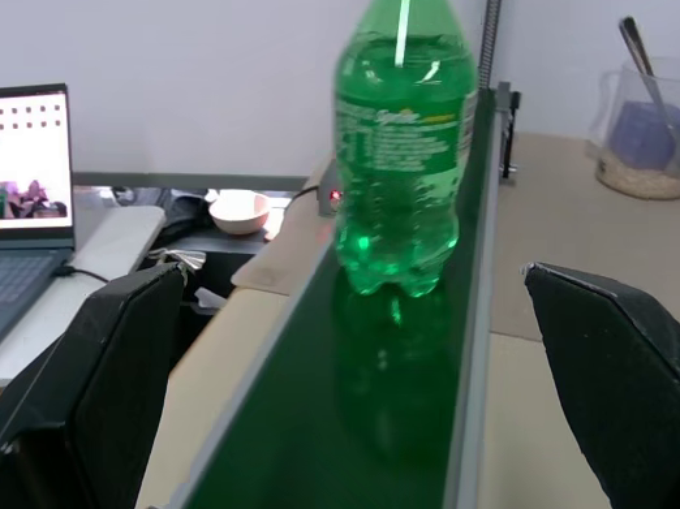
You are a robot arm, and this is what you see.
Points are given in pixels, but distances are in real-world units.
Q: Now find how far point (453,158) is from point (38,188). Spell it out.
A: six hundred seventy-four millimetres
Q: Range to point (670,182)? Spell it out.
A: five hundred millimetres
Q: From this vantage point, how far off is point (164,276)? Spell it out.
A: ninety-two millimetres
